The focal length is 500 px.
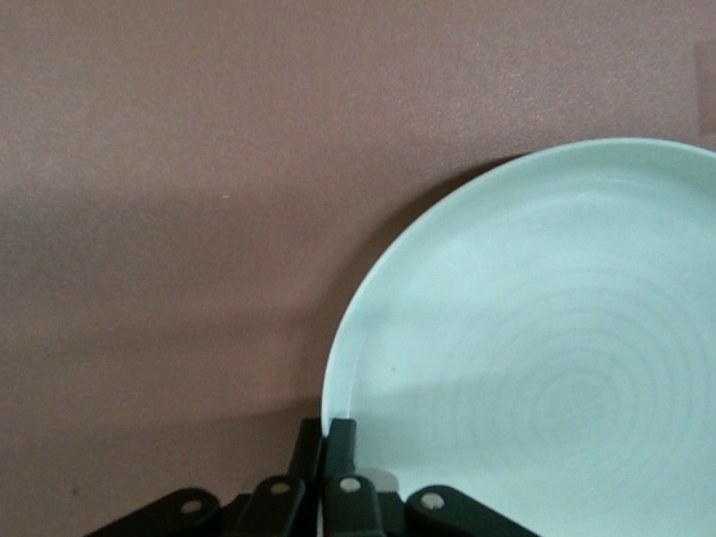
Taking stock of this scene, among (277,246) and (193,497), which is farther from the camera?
(277,246)

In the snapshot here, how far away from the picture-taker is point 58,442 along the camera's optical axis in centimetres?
15.9

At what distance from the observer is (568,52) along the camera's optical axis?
15.1 cm

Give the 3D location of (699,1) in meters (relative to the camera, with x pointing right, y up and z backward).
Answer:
(0.106, 0.083, -0.152)

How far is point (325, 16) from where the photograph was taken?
142 mm

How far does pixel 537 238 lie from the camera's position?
6.13 inches

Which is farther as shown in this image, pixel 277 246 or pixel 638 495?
pixel 638 495

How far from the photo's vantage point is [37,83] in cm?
13.9

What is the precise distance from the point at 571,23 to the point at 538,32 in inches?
0.41

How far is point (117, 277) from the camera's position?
0.151m

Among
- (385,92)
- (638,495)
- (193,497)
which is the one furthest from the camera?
(638,495)

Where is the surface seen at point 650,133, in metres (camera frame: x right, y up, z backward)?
(0.094, 0.044, -0.158)

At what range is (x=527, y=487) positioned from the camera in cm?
17.4

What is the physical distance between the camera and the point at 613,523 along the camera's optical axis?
0.179 metres

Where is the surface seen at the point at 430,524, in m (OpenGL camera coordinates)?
(0.015, -0.053, -0.104)

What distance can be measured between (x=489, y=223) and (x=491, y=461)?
0.082 meters

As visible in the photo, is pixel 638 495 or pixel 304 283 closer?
pixel 304 283

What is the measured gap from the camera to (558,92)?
15.3 centimetres

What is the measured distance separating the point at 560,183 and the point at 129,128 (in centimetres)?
12.9

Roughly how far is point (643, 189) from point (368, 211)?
0.086 metres

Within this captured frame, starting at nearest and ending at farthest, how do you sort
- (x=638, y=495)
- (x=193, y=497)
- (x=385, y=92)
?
1. (x=193, y=497)
2. (x=385, y=92)
3. (x=638, y=495)

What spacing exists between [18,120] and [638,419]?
0.718 feet

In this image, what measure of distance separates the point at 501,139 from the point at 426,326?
63 mm
